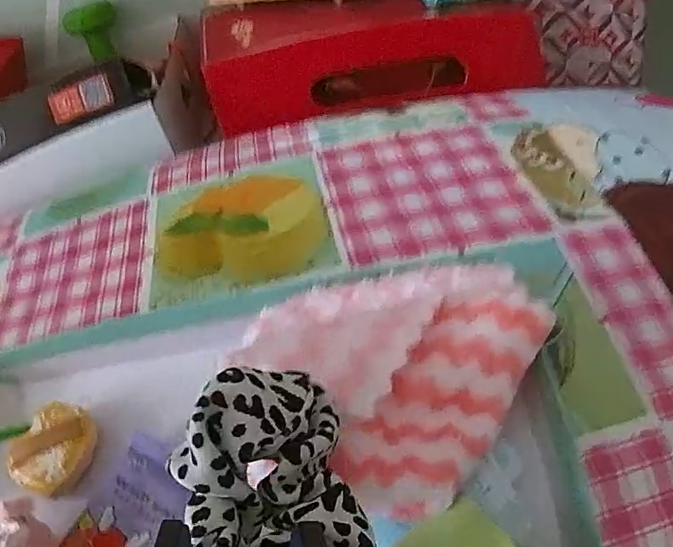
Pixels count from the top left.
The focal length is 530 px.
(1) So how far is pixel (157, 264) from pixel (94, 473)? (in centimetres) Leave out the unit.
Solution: 14.2
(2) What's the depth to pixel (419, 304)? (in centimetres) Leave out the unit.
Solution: 18.8
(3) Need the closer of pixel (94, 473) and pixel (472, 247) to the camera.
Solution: pixel (94, 473)
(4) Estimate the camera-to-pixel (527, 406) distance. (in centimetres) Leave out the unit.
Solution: 20.4
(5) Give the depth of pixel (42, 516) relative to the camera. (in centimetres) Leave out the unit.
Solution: 19.8
